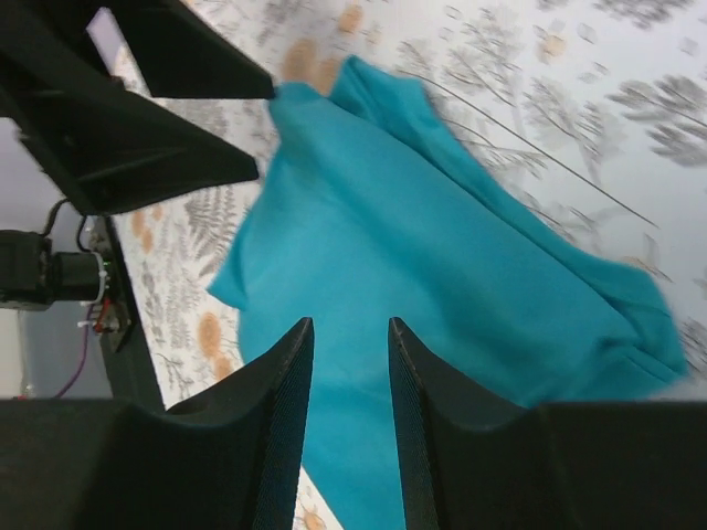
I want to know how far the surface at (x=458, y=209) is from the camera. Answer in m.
Close to 0.185m.
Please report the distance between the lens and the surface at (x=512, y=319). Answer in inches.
About 6.2in.
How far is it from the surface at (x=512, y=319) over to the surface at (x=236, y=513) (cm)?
~12.1cm
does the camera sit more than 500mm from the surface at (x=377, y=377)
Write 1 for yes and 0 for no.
0
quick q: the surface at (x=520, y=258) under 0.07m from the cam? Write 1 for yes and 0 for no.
0
